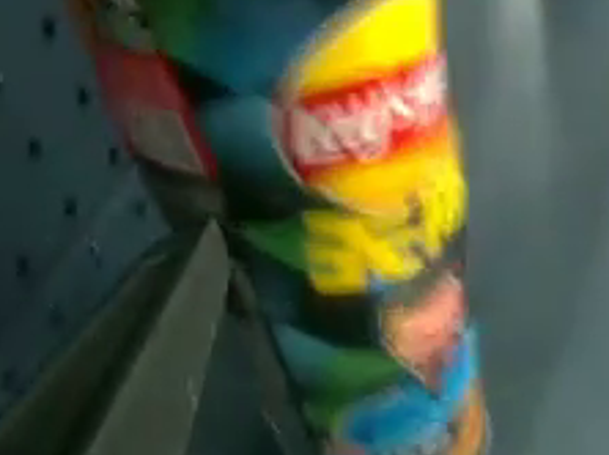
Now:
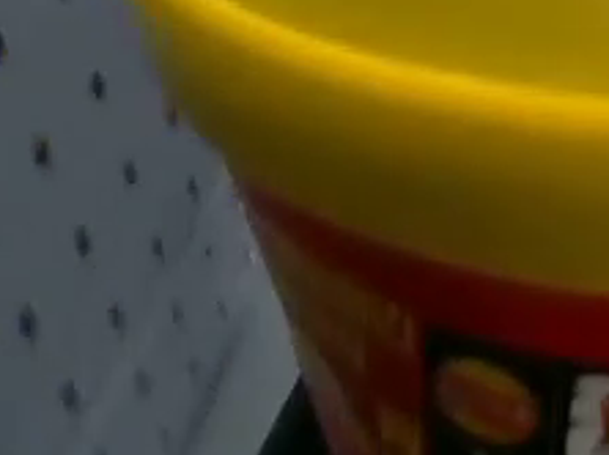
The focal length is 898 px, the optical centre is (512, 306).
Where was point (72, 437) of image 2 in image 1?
[111, 181]
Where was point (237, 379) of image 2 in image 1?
hidden
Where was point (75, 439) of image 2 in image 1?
[113, 184]
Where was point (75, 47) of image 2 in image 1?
out of view
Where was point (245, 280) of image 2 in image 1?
hidden
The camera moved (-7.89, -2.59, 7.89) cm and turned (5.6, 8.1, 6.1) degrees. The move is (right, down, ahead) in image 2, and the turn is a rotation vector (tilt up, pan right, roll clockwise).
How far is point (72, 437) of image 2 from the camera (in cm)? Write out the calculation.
Match in image 1: (111, 181)
Lens distortion: small
Corrected for the turn = (111, 181) rotated by (-5.6, -8.1, -6.1) degrees = (-56, 317)
Parallax in x = -56 − 72 = -128 px
Pixels from centre = -56 − 512 = -568 px
Depth = (focal length × move right − pixels from centre × move ahead) / parallax = (898 × (-7.89) − (-568) × 7.89) / (-128) = (-7085.22 − (-4481.52)) / (-128) = -2603.7 / (-128) = 20.3 cm
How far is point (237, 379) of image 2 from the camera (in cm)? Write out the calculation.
Match in image 1: hidden, so can't triangulate
Estimated depth ≈ 27.4 cm
